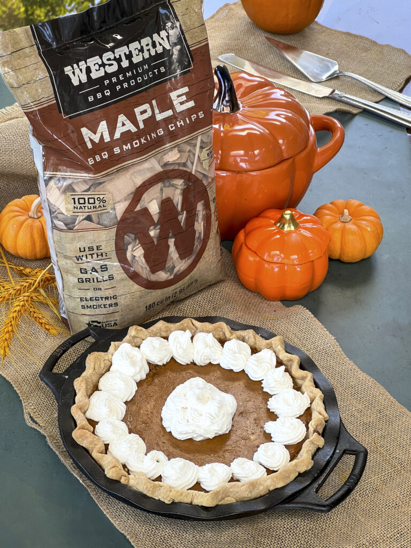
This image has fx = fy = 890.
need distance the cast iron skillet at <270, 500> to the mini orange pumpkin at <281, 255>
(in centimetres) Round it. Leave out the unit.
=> 33
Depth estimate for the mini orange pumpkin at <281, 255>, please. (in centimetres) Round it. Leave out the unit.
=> 107
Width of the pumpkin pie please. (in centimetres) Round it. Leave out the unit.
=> 26
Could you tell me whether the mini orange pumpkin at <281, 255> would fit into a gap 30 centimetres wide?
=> yes
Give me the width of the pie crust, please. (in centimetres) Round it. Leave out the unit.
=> 25
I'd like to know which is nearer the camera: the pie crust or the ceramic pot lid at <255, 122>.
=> pie crust
